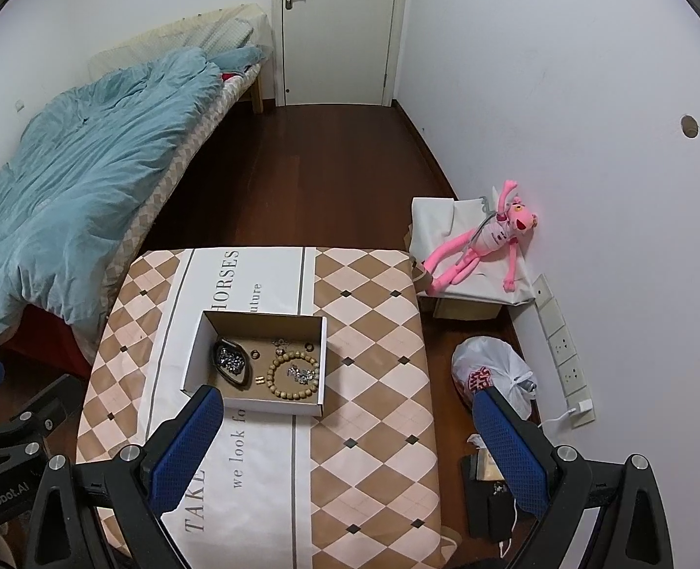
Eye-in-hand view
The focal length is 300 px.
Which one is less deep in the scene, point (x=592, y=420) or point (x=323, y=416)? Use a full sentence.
Between point (x=592, y=420) and point (x=323, y=416), the one closer to the camera is point (x=323, y=416).
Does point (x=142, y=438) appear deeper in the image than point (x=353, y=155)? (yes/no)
No
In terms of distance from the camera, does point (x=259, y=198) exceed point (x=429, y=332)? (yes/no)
Yes
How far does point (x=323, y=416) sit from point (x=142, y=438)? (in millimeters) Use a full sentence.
The actual distance between point (x=142, y=438) and point (x=323, y=416) is close to 282 mm.
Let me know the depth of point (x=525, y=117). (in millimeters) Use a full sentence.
In this image, the depth of point (x=525, y=117) is roughly 720 mm.
